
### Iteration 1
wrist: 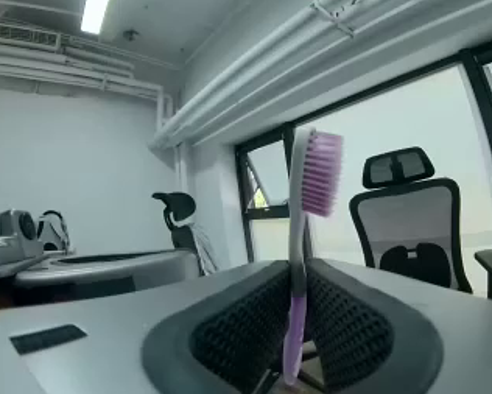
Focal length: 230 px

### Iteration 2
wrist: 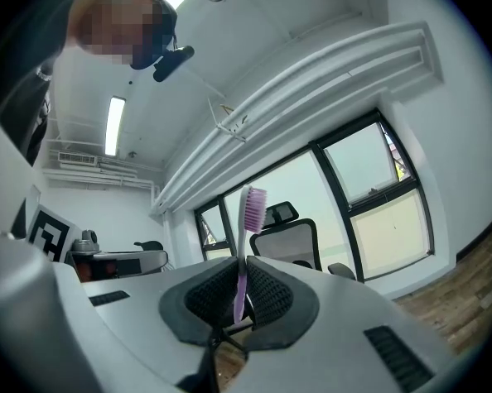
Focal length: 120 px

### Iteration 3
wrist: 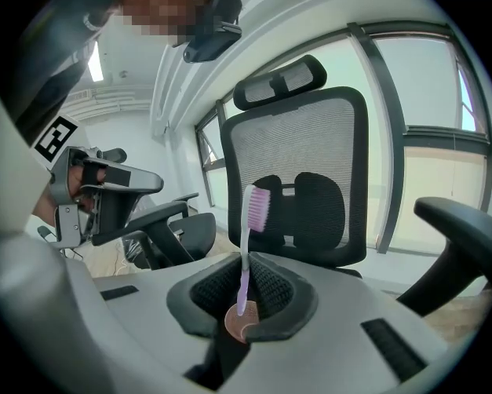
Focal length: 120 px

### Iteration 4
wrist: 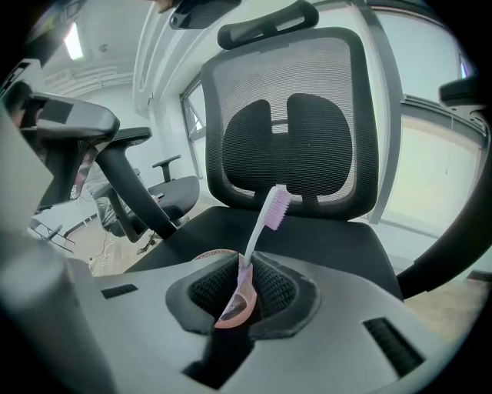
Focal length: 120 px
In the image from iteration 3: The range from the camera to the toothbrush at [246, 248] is 0.10 m.
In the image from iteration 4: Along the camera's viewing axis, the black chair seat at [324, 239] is 0.22 m out.
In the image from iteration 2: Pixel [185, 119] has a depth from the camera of 2.09 m.
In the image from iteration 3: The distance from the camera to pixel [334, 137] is 0.27 m.
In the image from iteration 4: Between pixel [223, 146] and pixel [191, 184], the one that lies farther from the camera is pixel [191, 184].
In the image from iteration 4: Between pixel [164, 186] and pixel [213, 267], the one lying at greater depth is pixel [164, 186].
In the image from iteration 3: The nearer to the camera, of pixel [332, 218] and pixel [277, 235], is pixel [332, 218].
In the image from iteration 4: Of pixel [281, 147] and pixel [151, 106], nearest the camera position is pixel [281, 147].
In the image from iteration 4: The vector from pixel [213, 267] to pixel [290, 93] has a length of 0.35 m.
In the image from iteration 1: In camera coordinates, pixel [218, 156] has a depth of 2.90 m.
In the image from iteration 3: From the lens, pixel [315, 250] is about 0.33 m away.
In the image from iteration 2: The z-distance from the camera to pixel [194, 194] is 2.30 m.
